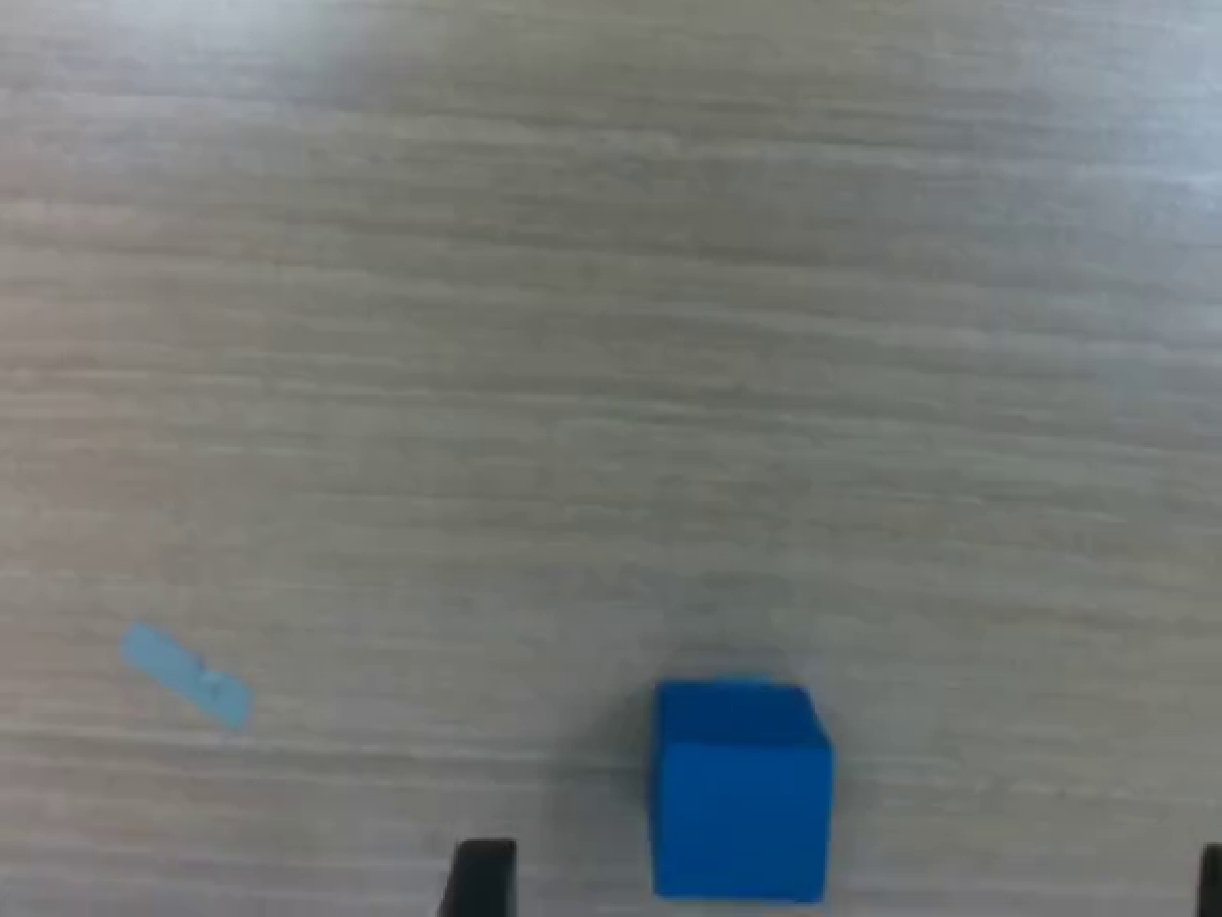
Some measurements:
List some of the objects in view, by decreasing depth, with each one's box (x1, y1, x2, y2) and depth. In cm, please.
1. light blue tape piece: [122, 623, 252, 730]; 19.4 cm
2. blue cube: [651, 680, 834, 902]; 17.3 cm

